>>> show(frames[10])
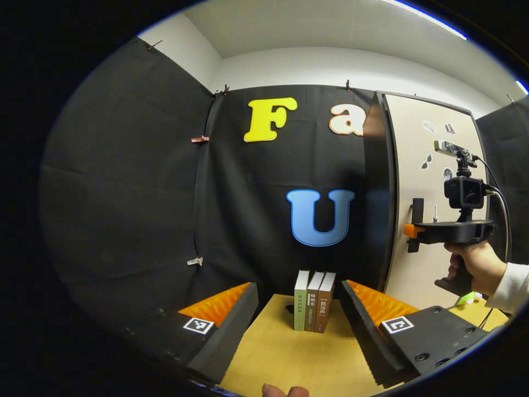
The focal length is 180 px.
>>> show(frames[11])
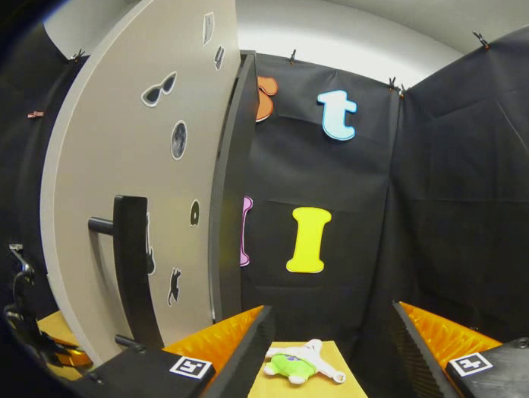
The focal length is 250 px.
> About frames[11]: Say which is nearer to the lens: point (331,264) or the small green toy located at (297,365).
the small green toy located at (297,365)
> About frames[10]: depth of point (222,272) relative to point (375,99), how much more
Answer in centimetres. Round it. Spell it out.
forty-eight centimetres
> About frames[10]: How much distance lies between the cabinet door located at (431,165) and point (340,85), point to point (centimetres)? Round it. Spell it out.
eighty-eight centimetres
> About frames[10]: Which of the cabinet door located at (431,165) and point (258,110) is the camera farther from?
point (258,110)
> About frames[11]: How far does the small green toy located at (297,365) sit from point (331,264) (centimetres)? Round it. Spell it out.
fifty-four centimetres
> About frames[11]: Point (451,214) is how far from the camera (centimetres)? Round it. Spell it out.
fifty-nine centimetres
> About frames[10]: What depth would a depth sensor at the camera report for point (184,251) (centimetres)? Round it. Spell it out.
seventy-four centimetres
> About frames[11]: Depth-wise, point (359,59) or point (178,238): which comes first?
point (178,238)
